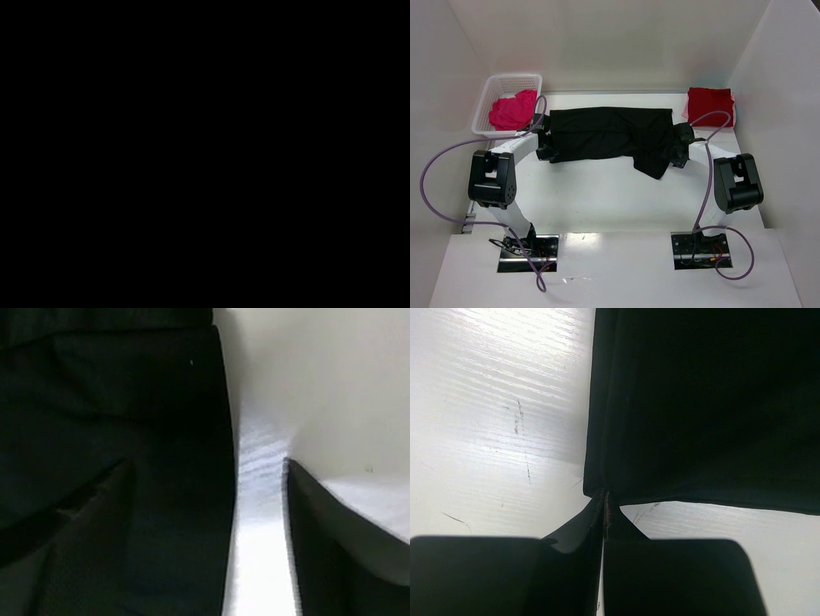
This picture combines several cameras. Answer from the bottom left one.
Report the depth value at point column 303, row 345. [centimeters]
13.0 cm from the camera.

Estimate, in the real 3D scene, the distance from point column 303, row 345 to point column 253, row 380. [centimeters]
Somewhere around 1.7 cm.

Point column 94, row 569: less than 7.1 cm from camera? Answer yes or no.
No

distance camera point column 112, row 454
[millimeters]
161 mm or so.

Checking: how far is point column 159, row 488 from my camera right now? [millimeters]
Roughly 164 mm from the viewpoint.

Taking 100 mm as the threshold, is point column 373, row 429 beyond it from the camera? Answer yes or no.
Yes

